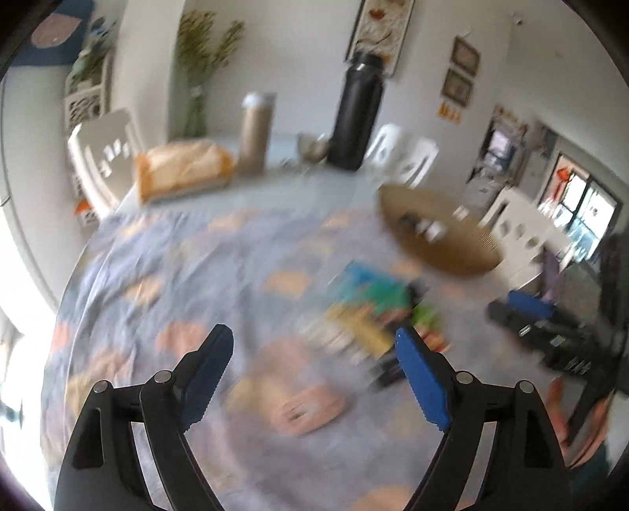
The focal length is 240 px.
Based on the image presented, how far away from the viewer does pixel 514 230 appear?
2.014ft

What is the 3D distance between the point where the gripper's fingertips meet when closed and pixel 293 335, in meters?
0.109

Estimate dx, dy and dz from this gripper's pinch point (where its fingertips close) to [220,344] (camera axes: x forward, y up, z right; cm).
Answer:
(-3.1, -0.2, -4.1)

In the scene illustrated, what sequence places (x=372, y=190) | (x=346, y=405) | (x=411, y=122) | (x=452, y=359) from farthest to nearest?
(x=411, y=122) > (x=372, y=190) > (x=452, y=359) > (x=346, y=405)

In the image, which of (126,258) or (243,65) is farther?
(243,65)

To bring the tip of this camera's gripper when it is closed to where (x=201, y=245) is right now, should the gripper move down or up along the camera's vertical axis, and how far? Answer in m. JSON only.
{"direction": "up", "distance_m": 0.058}

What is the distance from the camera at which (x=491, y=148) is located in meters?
2.942

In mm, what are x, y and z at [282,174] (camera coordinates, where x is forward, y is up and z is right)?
(564, 217, -73)

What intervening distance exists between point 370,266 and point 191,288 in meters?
0.242

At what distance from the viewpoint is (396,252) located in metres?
0.388

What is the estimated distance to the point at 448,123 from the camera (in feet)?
3.752

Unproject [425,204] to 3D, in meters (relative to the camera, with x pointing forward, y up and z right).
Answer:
(0.479, 0.128, 0.250)

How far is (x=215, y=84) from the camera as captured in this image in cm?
70.9

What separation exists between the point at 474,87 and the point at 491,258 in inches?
57.89

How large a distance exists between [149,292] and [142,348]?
72mm

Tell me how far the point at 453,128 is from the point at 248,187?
1.443 metres

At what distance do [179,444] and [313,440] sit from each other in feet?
0.492

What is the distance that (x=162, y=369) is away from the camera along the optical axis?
0.167 m

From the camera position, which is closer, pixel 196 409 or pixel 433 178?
pixel 196 409

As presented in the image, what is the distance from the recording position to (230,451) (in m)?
0.132

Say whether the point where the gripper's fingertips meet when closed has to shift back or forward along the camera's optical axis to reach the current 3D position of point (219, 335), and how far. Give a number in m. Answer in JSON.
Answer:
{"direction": "back", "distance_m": 0.028}

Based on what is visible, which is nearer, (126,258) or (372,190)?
(126,258)

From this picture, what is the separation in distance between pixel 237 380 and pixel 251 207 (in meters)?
0.301

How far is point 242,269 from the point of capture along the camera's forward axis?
286 mm

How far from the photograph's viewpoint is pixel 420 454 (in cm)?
14.7

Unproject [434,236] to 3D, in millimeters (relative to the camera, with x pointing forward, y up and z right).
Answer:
(437, 53, 244)

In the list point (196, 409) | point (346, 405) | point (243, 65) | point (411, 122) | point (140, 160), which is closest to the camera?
point (196, 409)
